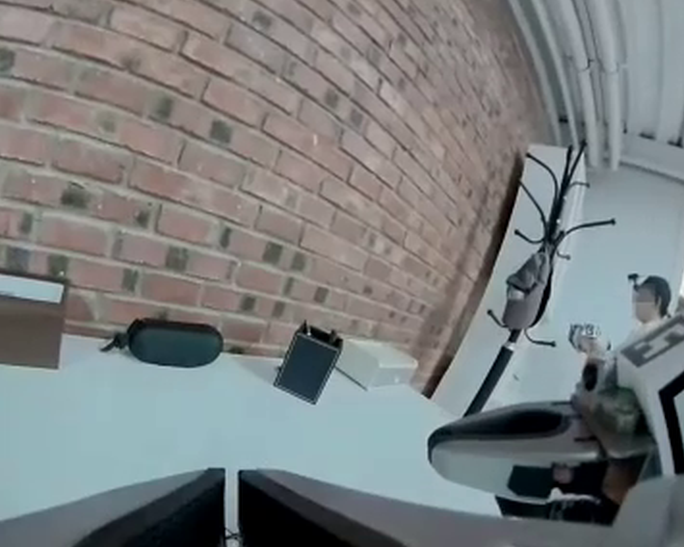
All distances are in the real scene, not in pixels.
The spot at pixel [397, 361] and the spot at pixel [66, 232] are 32 inches apart.
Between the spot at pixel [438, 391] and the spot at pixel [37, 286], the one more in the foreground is the spot at pixel [37, 286].
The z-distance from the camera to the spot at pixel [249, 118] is 19 inches.
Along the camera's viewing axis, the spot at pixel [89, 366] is 11 inches out.
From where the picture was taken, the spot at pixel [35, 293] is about 10 inches away.
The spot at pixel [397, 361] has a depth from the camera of 32 inches.
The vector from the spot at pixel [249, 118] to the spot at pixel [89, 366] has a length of 19 inches.
